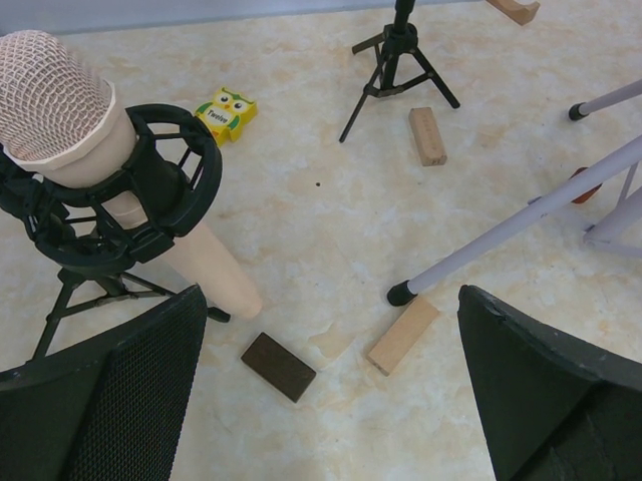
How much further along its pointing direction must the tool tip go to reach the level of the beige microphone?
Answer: 5.5 centimeters
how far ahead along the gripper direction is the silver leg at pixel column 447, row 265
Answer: 13.7 centimeters
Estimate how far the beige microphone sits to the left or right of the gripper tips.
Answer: left by 10.4 centimeters
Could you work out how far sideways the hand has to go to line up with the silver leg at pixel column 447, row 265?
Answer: right by 9.6 centimeters
